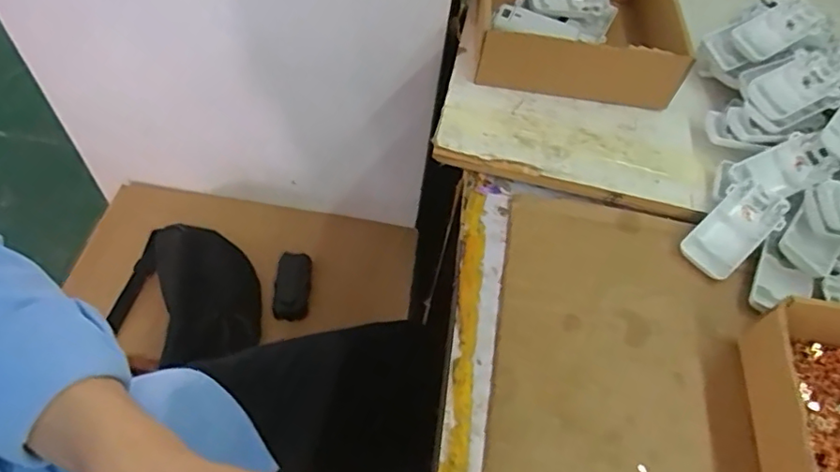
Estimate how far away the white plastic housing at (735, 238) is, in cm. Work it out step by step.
Edges: (778, 194), (703, 274)
True size ≈ 9.6 cm
Size in the image = √((778 - 703)² + (274 - 194)²) = 110 px
Focal length ≈ 570 px
Depth = focal length × true size / size in the image = 570 × 9.6 / 110 = 49.7 cm
